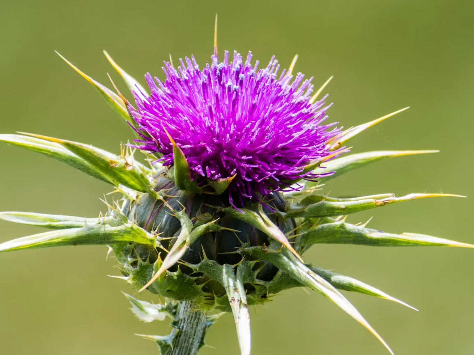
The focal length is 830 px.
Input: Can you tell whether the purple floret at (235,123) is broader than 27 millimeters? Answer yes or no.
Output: Yes.
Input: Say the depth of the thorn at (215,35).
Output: 18.4 centimeters.
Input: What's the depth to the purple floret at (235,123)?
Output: 16.1 centimeters.
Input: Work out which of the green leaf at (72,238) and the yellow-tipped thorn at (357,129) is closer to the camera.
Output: The green leaf.
